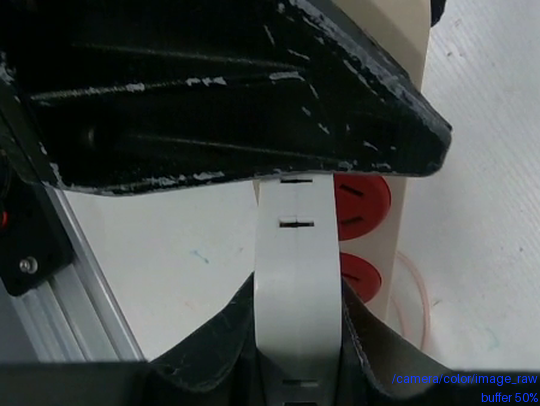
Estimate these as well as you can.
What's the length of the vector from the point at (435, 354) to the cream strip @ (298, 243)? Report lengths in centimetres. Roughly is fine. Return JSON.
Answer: {"estimate_cm": 22}
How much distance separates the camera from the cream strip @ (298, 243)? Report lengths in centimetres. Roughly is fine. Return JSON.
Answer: {"estimate_cm": 10}
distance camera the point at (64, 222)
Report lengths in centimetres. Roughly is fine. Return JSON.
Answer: {"estimate_cm": 38}
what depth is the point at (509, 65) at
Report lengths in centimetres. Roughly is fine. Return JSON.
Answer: {"estimate_cm": 26}
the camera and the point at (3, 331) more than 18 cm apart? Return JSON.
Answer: {"estimate": true}
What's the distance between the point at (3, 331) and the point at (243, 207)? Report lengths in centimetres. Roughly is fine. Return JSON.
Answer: {"estimate_cm": 25}
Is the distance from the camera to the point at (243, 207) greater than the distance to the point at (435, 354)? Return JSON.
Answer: {"estimate": true}
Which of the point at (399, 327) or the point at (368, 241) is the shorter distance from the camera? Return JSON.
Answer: {"estimate": "point at (368, 241)"}
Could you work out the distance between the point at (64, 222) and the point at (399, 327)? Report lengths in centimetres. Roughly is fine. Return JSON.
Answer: {"estimate_cm": 27}
